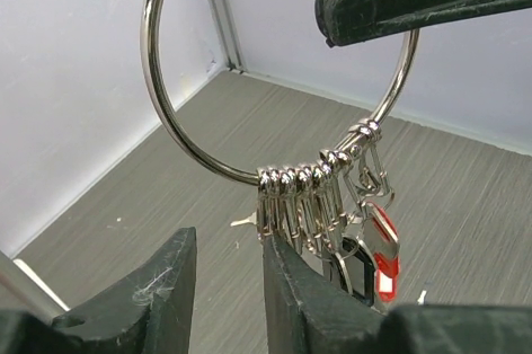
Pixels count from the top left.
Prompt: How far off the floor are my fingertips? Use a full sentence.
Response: To bring its tips level with the floor, the hand must descend 38.0 centimeters.

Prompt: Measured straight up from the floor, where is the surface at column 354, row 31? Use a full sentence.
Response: The surface at column 354, row 31 is 43.3 centimeters above the floor.

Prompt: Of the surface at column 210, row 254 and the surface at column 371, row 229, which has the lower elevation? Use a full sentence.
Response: The one that's lower is the surface at column 210, row 254.

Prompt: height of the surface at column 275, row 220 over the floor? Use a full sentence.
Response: Relative to the floor, the height of the surface at column 275, row 220 is 38.0 centimeters.

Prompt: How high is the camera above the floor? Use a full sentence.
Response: The camera is 49.9 centimeters above the floor.

